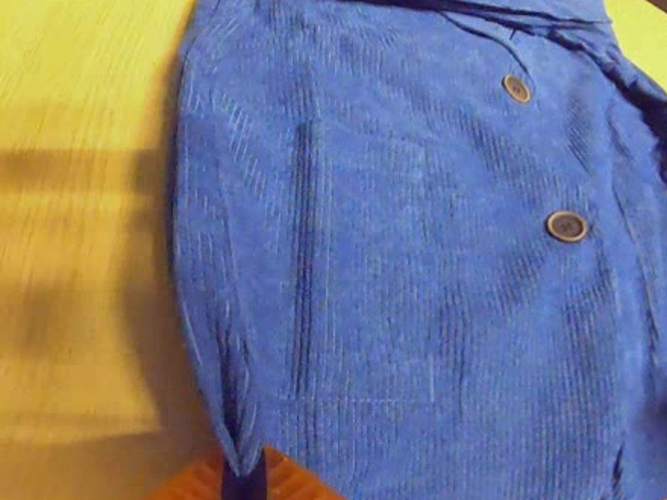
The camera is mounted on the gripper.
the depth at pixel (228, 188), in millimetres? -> About 195 millimetres
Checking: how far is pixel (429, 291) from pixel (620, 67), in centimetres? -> About 31.9 centimetres
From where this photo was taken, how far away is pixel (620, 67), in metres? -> About 0.337 metres
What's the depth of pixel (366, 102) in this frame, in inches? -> About 9.8 inches
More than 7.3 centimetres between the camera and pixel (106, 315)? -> Yes
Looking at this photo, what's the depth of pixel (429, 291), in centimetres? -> About 20.8 centimetres
